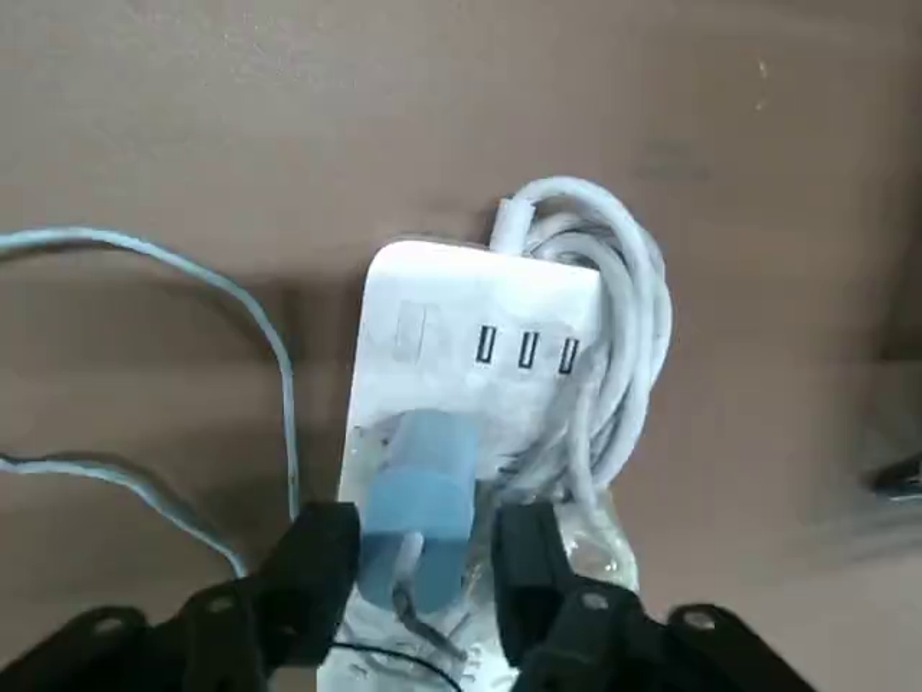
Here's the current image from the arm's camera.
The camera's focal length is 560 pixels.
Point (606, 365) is 5.4 centimeters above the table.
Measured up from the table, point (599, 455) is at 6.0 centimeters.
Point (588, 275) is 4.3 centimeters above the table.
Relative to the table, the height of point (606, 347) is 5.2 centimeters.
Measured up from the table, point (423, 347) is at 3.1 centimeters.
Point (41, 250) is 0.0 centimeters above the table.
